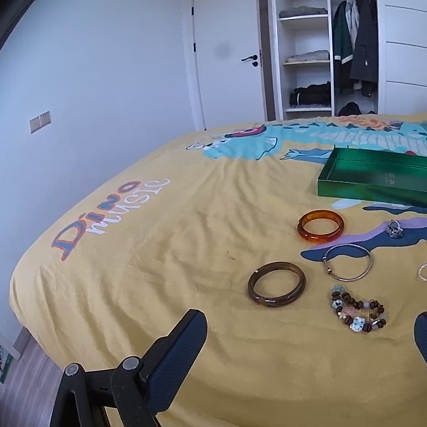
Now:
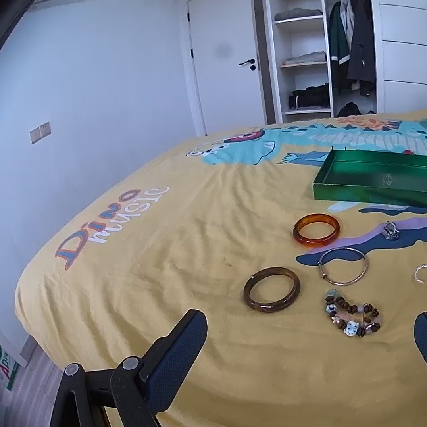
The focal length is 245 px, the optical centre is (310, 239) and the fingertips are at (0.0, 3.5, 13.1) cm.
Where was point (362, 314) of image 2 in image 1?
[368, 310]
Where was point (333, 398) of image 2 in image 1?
[341, 393]
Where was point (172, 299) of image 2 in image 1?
[174, 292]
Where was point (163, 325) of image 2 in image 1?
[165, 319]
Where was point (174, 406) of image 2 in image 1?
[177, 404]
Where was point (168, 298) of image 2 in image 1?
[170, 291]
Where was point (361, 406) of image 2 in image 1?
[369, 401]
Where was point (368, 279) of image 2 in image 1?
[373, 275]
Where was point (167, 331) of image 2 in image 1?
[167, 330]
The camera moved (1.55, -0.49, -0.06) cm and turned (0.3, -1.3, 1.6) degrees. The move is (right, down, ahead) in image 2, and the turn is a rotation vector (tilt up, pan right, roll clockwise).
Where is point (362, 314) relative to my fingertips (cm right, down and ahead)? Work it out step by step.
Match in image 1: (368, 310)
Lens distortion: small
Without the rotation = (368, 310) rotated by (-0.3, 1.3, -1.6) degrees = (376, 310)
Parallax in x = 376 - 362 = 14 px
Pixels from centre = 376 - 310 = 66 px
Depth = (focal length * move right - pixels from centre * move ahead) / parallax = (245 * 1.55 - 66 * (-0.06)) / 14 = (379.75 - (-3.96)) / 14 = 383.71 / 14 = 27.4 cm
Right of the camera ~ 6.0 cm
Down from the camera ~ 8.8 cm
From the fingertips = (right, down, depth) - fingertips = (6.0, 8.8, 27.4) - (0.0, 3.5, 13.1) = (6.0, 5.3, 14.3) cm
Between the fingers? no
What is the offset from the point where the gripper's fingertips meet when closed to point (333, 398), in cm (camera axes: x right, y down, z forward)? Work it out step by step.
Match in image 1: (341, 393)
Lens distortion: too large to triangulate
Depth ~ 19.3 cm
Right of the camera ~ 2.2 cm
Down from the camera ~ 14.8 cm
From the fingertips = (right, down, depth) - fingertips = (2.2, 14.8, 19.3) - (0.0, 3.5, 13.1) = (2.2, 11.3, 6.2) cm
Between the fingers? no
